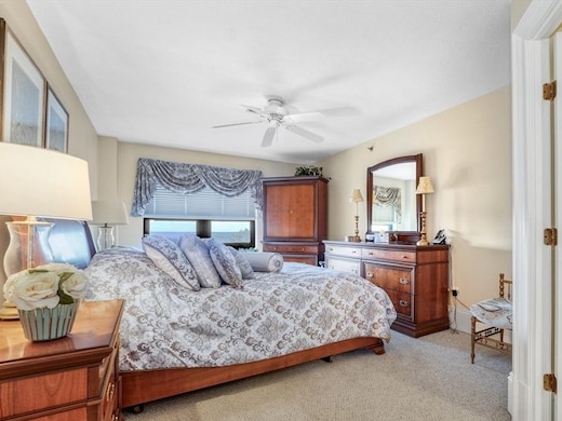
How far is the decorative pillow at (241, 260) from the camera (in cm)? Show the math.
Endpoints: (231, 246), (248, 279)
Physical size: about 29.9 cm
Apparent size = sqrt((248 - 231)^2 + (279 - 246)^2) = 37 px
Focal length: about 310 px
Depth = focal length * physical size / apparent size = 310 * 29.9 / 37 = 250.5 cm
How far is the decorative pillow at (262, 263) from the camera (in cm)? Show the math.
Endpoints: (242, 254), (283, 257)
Physical size: about 37.6 cm
Apparent size = sqrt((283 - 242)^2 + (257 - 254)^2) = 41 px
Depth = focal length * physical size / apparent size = 310 * 37.6 / 41 = 284.3 cm
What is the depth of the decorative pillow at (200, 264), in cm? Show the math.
Endpoints: (187, 234), (216, 288)
Physical size: about 42.0 cm
Apparent size = sqrt((216 - 187)^2 + (288 - 234)^2) = 61 px
Depth = focal length * physical size / apparent size = 310 * 42.0 / 61 = 213.4 cm
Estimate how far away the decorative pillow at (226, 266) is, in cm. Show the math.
Endpoints: (212, 238), (236, 288)
Physical size: about 39.5 cm
Apparent size = sqrt((236 - 212)^2 + (288 - 238)^2) = 55 px
Depth = focal length * physical size / apparent size = 310 * 39.5 / 55 = 222.6 cm
